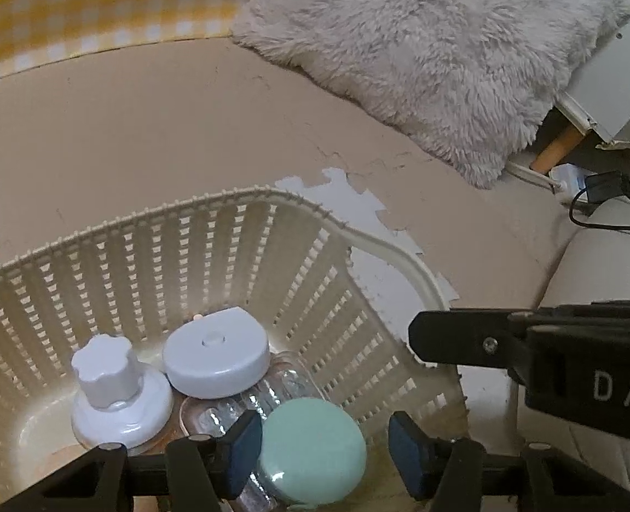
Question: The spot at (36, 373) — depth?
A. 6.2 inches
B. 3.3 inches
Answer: A. 6.2 inches

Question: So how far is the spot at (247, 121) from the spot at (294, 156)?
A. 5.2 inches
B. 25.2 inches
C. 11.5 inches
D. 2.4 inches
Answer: D. 2.4 inches

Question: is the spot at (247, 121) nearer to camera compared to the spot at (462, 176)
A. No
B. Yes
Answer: B. Yes

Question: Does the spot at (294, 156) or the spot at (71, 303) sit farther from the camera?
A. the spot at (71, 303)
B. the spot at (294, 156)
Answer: B. the spot at (294, 156)

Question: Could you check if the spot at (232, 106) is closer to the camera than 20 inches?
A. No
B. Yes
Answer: B. Yes

